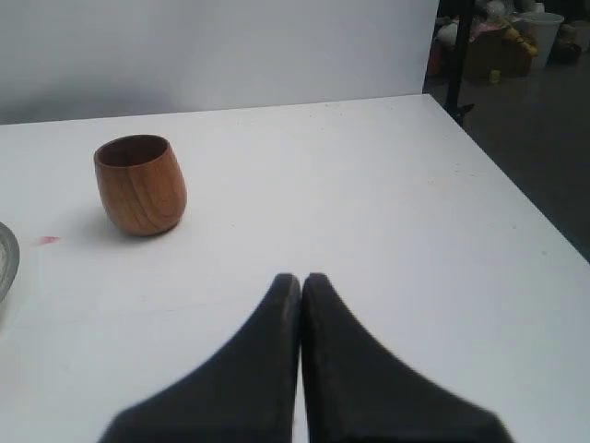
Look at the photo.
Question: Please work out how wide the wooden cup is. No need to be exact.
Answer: Just about 7 cm.

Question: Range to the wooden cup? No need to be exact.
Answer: Approximately 39 cm.

